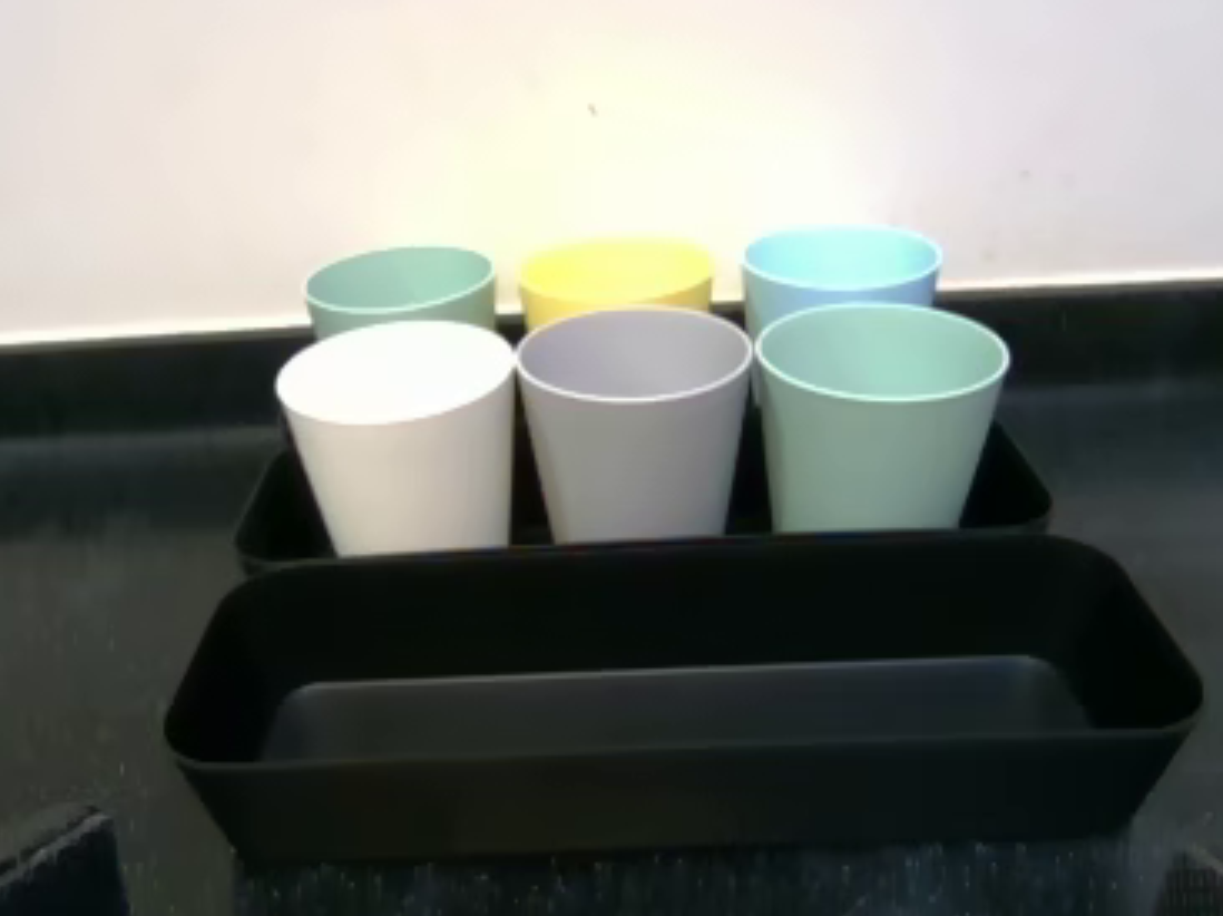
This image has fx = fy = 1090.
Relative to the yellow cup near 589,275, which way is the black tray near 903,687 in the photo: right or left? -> right
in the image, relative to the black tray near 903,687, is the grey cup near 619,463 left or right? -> left
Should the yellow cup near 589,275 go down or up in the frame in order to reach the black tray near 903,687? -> down
